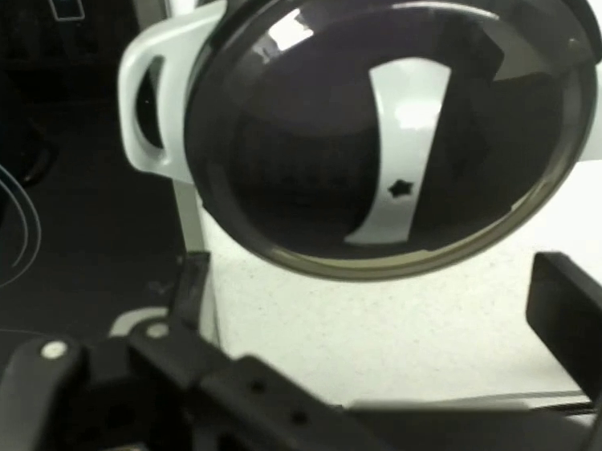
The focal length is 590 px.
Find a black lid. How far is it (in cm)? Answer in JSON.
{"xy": [417, 39], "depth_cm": 13.6}
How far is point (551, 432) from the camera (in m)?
0.09
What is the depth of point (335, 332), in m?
0.41
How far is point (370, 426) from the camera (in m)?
0.10
